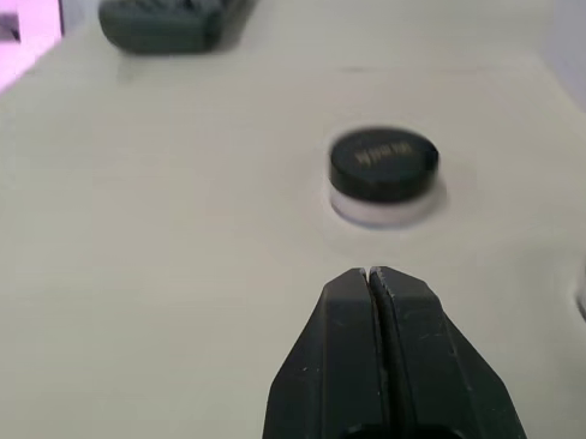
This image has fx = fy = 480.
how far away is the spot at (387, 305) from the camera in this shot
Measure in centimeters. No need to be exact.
The camera is 7 centimeters from the spot at (387, 305).

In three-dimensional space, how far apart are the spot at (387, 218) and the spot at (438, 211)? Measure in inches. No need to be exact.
I get 1 inch.

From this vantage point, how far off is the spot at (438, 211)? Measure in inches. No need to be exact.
About 9 inches.

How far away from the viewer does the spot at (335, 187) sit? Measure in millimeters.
Around 226 millimeters.

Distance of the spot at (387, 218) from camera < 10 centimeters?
no

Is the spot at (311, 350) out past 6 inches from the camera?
no

